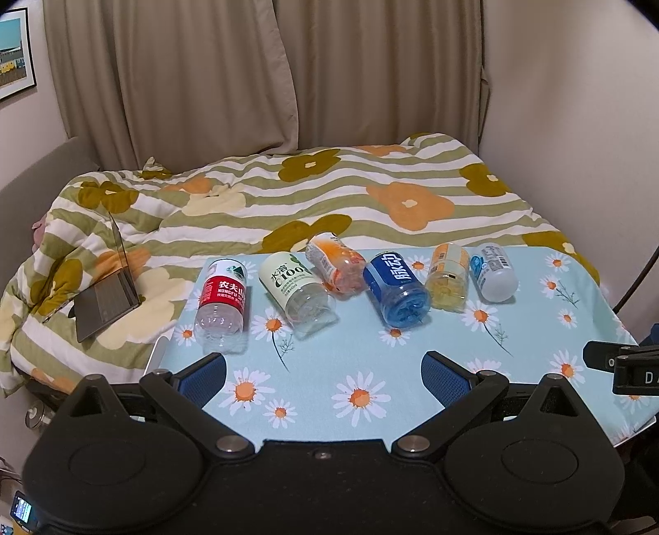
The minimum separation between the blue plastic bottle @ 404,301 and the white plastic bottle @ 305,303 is 4.5 cm.
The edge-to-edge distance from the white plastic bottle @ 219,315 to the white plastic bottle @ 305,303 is 2.2 cm.
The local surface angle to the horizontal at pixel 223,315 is 64 deg.
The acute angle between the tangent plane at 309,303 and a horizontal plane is 71 deg.
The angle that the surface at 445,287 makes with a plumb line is 3 deg.
